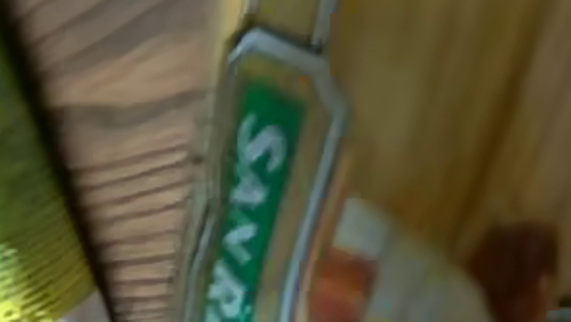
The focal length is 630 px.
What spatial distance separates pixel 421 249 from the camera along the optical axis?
0.275ft

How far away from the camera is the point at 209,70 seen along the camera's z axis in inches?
5.30

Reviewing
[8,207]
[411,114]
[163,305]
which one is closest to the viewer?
[411,114]

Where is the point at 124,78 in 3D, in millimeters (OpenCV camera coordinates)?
(-37, -19, 143)

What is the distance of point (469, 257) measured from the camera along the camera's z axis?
83mm

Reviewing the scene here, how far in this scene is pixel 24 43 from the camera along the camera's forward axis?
0.496 feet

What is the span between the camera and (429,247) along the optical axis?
0.08 m

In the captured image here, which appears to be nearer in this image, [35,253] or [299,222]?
[299,222]

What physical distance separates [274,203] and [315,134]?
0.49 inches

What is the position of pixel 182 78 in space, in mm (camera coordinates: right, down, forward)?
(-23, -18, 138)

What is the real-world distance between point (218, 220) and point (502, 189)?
43 millimetres

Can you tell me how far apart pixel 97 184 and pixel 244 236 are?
0.237 ft

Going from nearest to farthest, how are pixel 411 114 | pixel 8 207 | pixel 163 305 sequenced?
pixel 411 114, pixel 8 207, pixel 163 305

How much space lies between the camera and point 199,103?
13.8cm

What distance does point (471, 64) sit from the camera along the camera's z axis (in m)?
0.08

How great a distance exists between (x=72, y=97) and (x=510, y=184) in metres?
0.11

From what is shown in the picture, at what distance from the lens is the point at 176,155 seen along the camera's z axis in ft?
0.47

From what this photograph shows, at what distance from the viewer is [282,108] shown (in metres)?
0.09

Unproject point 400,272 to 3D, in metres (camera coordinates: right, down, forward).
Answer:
(0.016, 0.015, 0.085)

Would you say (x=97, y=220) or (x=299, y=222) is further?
(x=97, y=220)

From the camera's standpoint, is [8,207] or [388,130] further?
[8,207]
